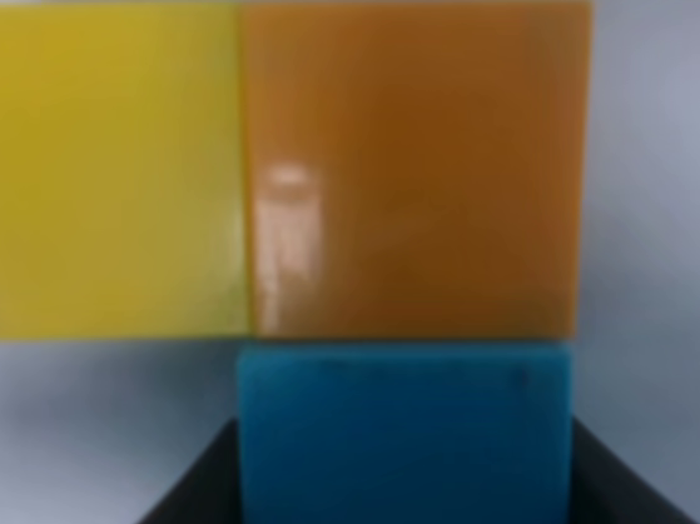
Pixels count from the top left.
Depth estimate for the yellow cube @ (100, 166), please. Around 0.106m.
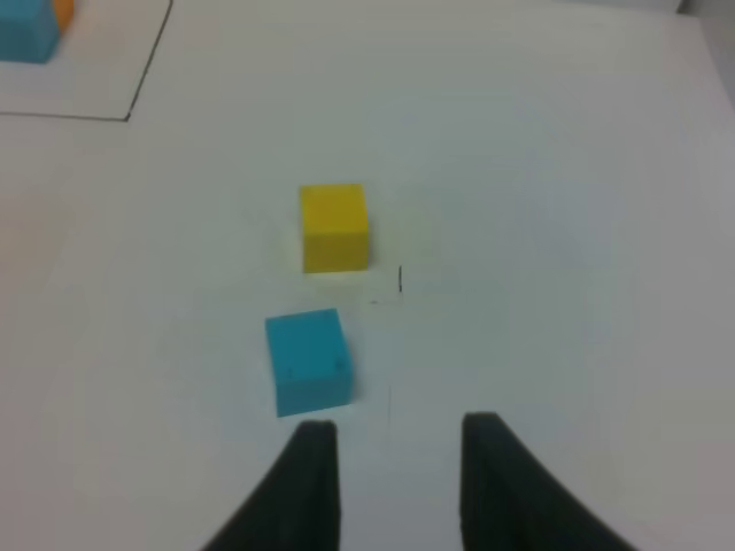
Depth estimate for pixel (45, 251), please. Around 0.435m.
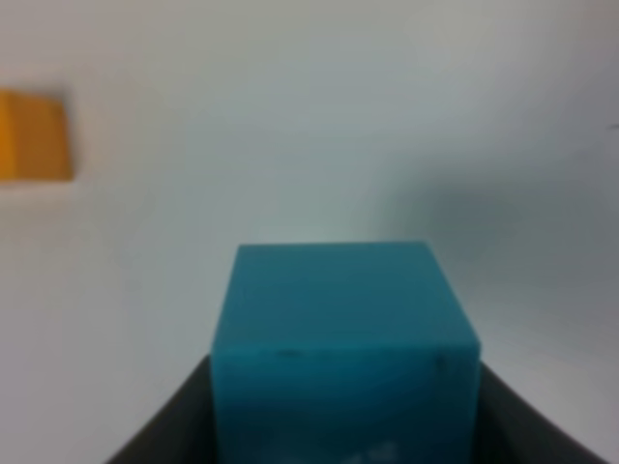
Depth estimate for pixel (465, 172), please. Around 0.248m.
